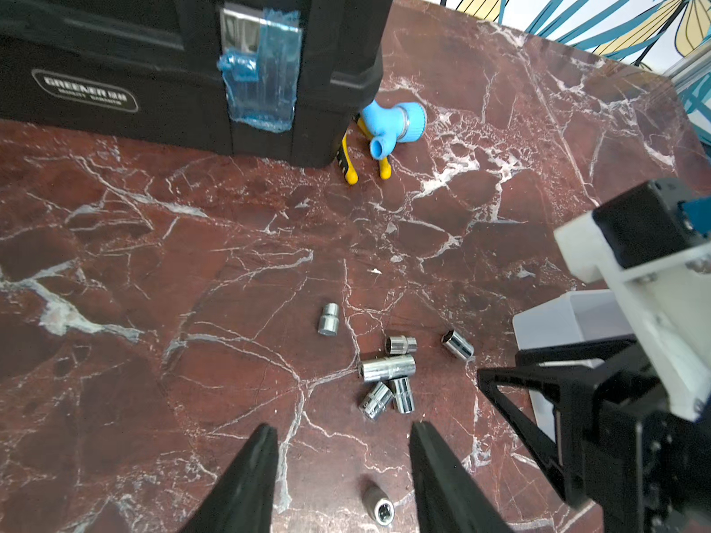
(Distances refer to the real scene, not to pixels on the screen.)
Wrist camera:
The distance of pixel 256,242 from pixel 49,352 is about 16 cm.
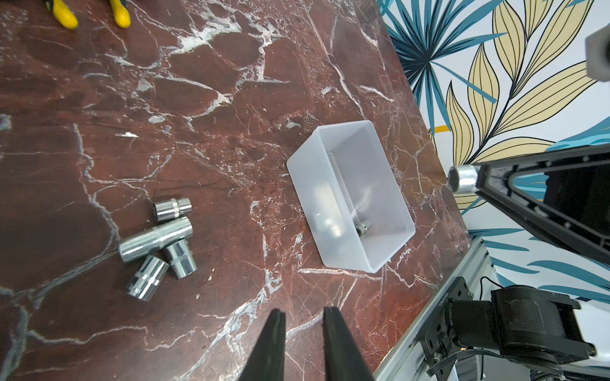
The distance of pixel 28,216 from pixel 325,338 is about 20 cm.
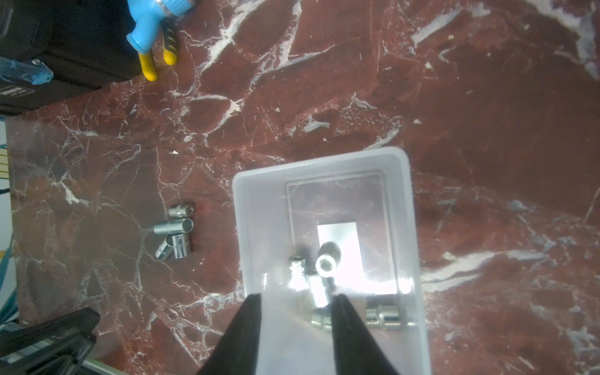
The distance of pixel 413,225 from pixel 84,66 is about 36 cm.
